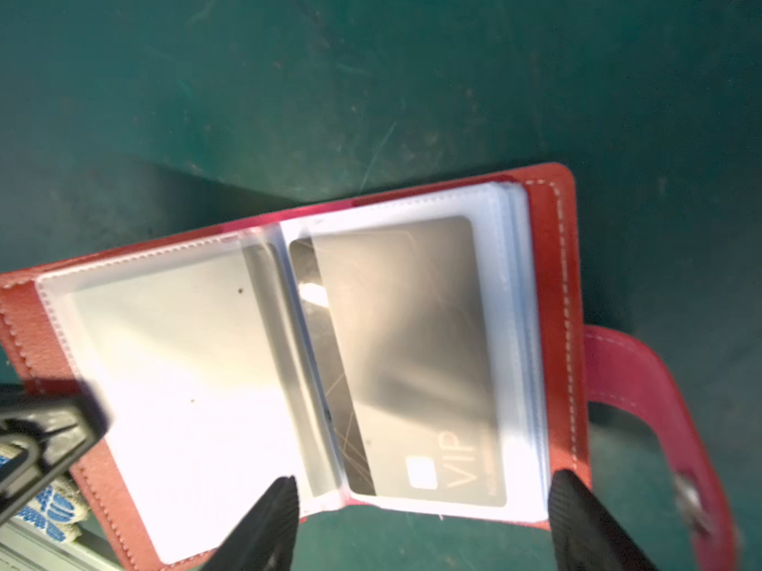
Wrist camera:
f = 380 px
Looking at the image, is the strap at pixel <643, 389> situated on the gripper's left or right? right
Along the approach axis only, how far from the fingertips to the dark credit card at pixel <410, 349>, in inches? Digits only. 0.9
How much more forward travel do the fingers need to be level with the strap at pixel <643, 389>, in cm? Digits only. 1.5
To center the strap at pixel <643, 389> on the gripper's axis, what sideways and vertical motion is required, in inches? 2.2 to the right, then 0.9 up
